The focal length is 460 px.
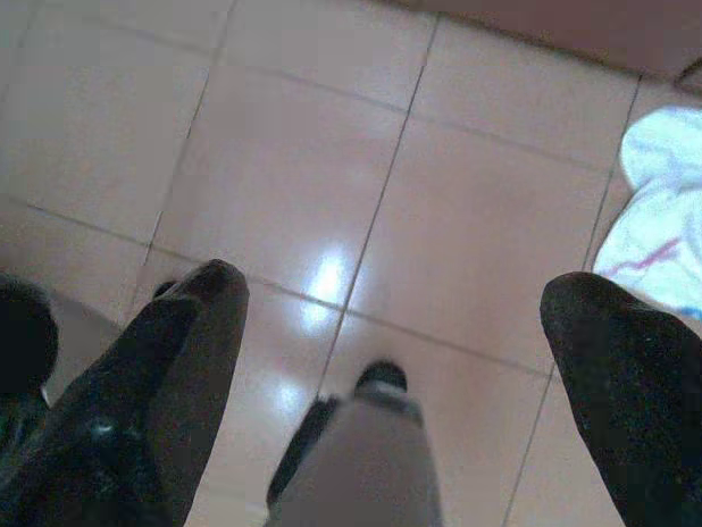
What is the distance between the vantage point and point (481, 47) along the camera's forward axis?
65.1 centimetres

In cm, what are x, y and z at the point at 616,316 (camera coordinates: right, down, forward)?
(4.4, 0.9, 7.6)

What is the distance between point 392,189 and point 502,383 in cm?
31.2

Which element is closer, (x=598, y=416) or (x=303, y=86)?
(x=598, y=416)

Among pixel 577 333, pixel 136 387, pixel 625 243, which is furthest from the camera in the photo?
pixel 625 243

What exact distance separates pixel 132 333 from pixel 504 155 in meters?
0.653

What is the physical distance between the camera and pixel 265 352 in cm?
65.4

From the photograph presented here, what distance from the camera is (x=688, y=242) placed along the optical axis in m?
0.611

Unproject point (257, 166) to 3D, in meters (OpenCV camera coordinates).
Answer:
(-0.136, -0.141, 0.661)

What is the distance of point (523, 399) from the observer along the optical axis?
0.630 metres

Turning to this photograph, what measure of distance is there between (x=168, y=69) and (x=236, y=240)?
27.2cm

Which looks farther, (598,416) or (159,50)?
(159,50)

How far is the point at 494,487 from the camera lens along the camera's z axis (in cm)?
62.6

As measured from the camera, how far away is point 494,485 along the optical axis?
2.055 ft

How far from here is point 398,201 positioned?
651 mm

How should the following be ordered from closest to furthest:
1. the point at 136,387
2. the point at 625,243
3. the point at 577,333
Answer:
1. the point at 136,387
2. the point at 577,333
3. the point at 625,243

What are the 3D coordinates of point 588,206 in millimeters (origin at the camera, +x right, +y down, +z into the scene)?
(336, -81, 643)

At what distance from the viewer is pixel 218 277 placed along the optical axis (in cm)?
8.9

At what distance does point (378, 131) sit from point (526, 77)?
22.5 cm

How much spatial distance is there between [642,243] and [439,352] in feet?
1.041

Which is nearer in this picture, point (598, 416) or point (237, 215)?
point (598, 416)

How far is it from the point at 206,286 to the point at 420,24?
2.229 feet

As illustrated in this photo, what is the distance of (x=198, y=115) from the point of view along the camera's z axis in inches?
26.21
